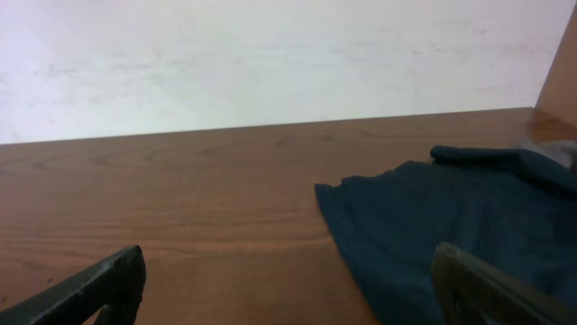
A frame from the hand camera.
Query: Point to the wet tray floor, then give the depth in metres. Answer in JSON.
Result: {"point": null, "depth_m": null}
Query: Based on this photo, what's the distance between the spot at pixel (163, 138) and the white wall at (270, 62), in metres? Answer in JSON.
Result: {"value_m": 0.261}
